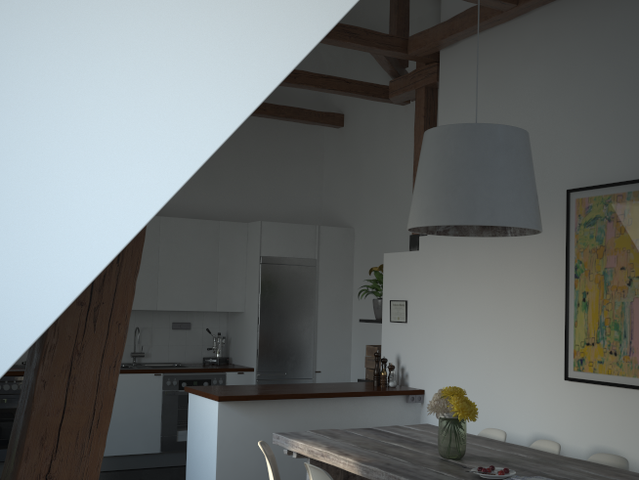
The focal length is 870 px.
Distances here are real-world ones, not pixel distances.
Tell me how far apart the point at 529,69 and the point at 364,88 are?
2493 millimetres

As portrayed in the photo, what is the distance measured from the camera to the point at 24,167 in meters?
1.12

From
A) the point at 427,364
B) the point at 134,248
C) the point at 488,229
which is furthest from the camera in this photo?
the point at 427,364

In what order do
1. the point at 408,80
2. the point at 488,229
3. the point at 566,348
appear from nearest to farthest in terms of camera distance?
the point at 488,229 < the point at 566,348 < the point at 408,80

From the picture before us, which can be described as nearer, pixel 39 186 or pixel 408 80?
pixel 39 186

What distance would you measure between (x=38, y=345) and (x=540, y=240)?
4.35 meters

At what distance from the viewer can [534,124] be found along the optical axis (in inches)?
224

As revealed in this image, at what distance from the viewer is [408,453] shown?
177 inches

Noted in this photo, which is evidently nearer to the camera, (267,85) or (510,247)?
(267,85)

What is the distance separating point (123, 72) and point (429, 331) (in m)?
5.63

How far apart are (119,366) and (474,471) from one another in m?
2.56

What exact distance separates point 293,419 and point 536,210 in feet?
8.82

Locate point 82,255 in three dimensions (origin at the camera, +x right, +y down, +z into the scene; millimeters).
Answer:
(-307, 21, 1145)

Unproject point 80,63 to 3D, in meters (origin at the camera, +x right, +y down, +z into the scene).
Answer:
(-0.31, -0.23, 1.16)

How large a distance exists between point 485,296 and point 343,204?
3.53 m

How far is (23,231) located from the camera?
111cm

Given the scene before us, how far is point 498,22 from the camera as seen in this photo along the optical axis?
586 cm

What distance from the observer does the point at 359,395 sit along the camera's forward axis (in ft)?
20.9

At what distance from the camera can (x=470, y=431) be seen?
6085 mm

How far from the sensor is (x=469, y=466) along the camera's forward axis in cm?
418

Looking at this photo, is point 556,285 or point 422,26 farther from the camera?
point 422,26

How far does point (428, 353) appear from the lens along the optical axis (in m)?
6.62

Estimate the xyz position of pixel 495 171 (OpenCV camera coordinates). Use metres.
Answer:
(0.85, -0.33, 4.16)
